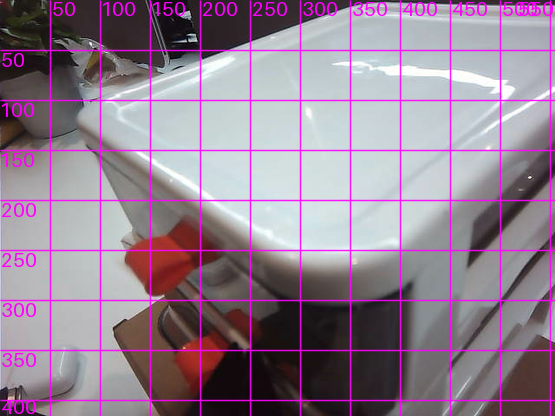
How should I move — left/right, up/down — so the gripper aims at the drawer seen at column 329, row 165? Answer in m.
Right by 0.019 metres; up by 0.044 metres.

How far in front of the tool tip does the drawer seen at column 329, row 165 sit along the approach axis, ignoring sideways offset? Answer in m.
0.017 metres.

